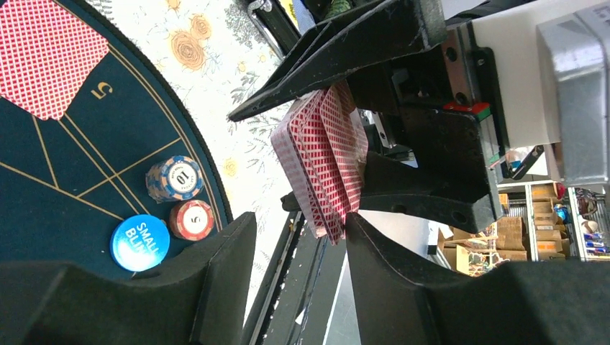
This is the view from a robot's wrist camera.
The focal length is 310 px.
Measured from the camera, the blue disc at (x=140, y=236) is 27.2 cm away.
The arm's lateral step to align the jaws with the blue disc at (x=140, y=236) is 14.5 cm to the left.
